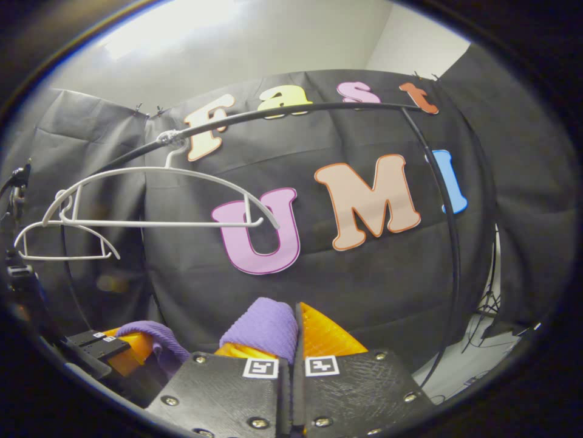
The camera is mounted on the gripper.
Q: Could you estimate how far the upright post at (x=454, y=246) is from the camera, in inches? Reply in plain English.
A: The camera is separated from the upright post at (x=454, y=246) by 10.8 in.
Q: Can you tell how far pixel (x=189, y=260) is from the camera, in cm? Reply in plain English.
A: Along the camera's viewing axis, pixel (x=189, y=260) is 61.3 cm out.
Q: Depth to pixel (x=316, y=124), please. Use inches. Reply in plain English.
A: From the lens, pixel (x=316, y=124) is about 26.1 in away.
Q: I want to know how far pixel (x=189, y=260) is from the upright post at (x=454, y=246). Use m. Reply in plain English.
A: The upright post at (x=454, y=246) lies at a distance from pixel (x=189, y=260) of about 0.767 m.
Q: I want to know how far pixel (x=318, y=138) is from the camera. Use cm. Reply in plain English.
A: The estimated depth of pixel (x=318, y=138) from the camera is 65.0 cm.
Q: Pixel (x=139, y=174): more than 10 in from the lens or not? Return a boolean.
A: true
